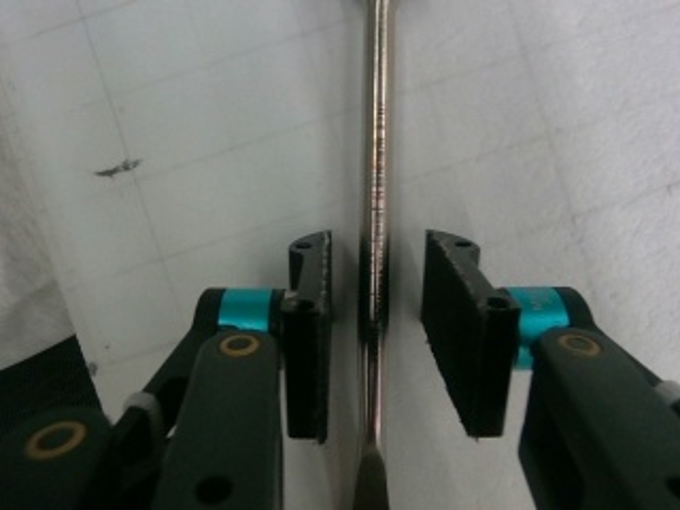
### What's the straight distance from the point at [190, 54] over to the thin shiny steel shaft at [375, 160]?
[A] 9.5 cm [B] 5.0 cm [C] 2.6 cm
[B]

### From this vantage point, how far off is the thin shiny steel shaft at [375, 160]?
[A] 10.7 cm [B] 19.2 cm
[A]

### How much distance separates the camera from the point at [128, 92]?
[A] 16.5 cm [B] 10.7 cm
[B]

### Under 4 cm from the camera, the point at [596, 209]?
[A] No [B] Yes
[A]

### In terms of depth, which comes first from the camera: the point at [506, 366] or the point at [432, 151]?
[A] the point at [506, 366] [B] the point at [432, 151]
[A]

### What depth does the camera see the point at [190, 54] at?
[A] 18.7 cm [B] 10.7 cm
[B]

